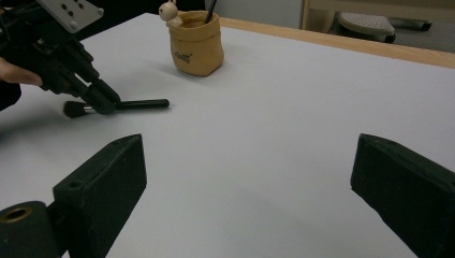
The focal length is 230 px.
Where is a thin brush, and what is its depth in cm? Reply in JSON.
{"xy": [207, 17], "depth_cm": 34.7}
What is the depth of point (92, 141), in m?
0.285
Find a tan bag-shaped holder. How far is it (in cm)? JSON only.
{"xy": [196, 48], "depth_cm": 33.6}
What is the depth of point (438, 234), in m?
0.062
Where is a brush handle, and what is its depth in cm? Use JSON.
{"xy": [156, 103], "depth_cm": 31.1}
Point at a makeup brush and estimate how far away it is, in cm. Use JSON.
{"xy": [76, 110], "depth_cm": 31.6}
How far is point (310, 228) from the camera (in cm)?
18.3
